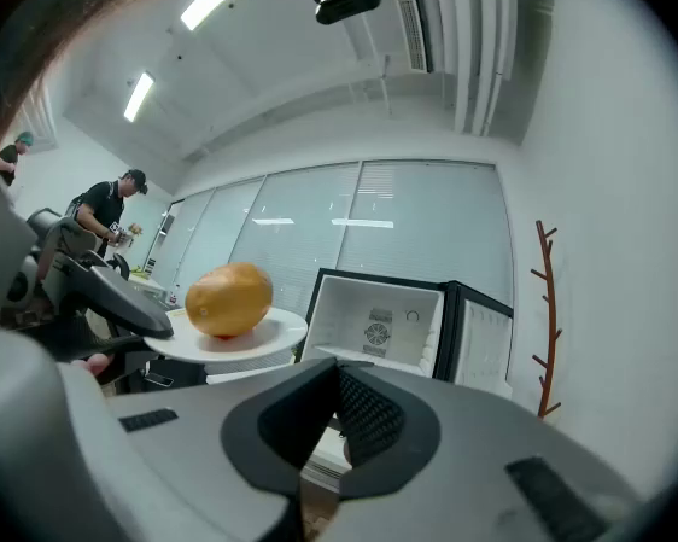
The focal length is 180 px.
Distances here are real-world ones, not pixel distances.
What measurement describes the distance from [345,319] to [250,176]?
2114mm

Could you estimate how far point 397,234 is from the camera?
1.085m

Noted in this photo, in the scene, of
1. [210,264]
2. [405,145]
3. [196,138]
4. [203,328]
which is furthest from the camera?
[196,138]

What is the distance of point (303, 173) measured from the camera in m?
1.604

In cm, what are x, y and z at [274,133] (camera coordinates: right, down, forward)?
(-93.0, -200.7, 217.8)

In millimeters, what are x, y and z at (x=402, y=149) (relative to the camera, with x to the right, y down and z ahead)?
(525, -1000, 1287)

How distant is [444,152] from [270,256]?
1.591 meters

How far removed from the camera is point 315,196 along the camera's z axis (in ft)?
4.710

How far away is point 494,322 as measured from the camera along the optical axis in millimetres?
473

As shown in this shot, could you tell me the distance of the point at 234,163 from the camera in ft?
7.527

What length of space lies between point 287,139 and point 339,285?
7.481 feet

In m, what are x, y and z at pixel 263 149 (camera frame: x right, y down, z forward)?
(-1.028, -1.677, 2.102)

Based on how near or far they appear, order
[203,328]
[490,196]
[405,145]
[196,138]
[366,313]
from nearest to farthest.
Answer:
[203,328] → [366,313] → [490,196] → [405,145] → [196,138]

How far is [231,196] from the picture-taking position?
77.63 inches

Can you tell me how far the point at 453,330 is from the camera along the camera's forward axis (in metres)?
0.387

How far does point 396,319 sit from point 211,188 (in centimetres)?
310.5

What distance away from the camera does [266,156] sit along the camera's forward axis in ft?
6.526

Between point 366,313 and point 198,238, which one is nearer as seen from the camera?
point 366,313

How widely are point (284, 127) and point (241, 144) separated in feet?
3.155

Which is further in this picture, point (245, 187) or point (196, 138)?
point (196, 138)

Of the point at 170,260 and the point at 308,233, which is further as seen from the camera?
the point at 170,260

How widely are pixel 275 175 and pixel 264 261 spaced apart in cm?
103.3

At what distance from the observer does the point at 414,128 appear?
1.324m
